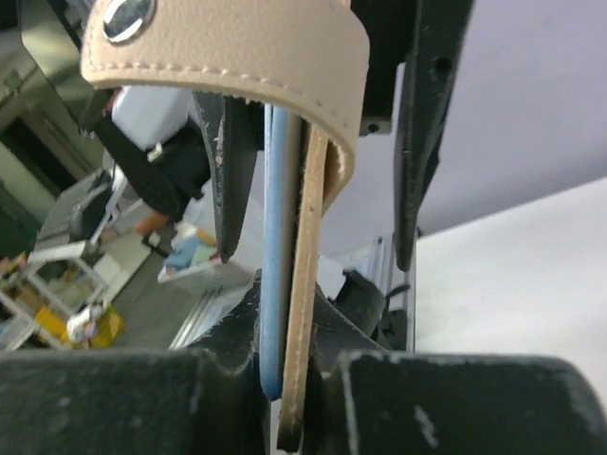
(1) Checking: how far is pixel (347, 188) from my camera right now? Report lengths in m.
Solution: Roughly 0.767 m.
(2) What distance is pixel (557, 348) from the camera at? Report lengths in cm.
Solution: About 44.6 cm.
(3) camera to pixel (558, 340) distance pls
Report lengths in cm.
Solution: About 45.3 cm.
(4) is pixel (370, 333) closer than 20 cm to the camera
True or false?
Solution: False
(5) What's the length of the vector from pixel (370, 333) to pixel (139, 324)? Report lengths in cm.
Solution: roughly 326.7 cm
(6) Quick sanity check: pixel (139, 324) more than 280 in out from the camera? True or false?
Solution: False
